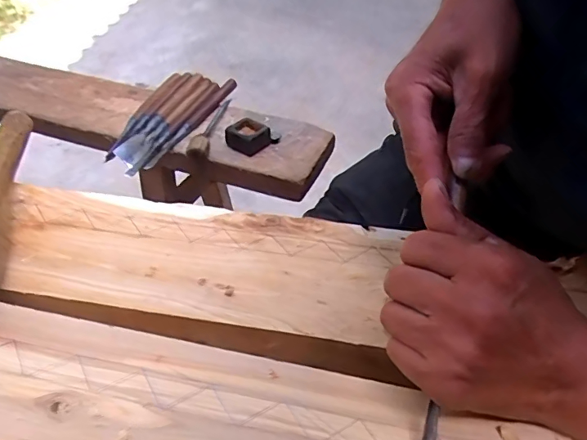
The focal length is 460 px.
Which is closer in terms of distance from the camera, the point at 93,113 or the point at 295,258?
the point at 295,258

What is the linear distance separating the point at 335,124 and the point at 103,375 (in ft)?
5.238

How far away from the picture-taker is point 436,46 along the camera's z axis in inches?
11.24

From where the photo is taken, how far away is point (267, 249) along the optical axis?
37.0 centimetres

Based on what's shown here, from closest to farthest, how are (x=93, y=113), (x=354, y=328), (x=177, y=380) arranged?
1. (x=177, y=380)
2. (x=354, y=328)
3. (x=93, y=113)

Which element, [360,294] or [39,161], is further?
[39,161]

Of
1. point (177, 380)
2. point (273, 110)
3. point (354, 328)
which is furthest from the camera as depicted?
point (273, 110)

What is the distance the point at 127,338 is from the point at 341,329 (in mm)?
144

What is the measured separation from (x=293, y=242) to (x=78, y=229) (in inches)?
7.10

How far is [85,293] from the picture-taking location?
332 mm

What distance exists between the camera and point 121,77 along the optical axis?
2.157 meters

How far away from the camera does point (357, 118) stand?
5.898 feet

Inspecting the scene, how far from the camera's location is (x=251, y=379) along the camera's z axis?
0.914 ft

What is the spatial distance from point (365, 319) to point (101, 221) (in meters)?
0.238

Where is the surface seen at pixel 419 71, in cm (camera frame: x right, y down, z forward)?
(7.8, -9.1, 28.6)

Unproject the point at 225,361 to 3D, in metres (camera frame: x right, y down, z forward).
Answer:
(-0.043, 0.090, 0.288)

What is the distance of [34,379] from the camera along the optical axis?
27.6cm

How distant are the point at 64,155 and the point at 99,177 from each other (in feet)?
0.417

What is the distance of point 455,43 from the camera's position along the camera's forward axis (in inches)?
11.02

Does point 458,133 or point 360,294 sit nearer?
point 458,133

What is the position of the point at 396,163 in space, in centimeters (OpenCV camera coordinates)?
(11.6, -6.3, 52.0)

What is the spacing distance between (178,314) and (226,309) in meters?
0.033

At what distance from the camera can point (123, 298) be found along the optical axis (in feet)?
1.088
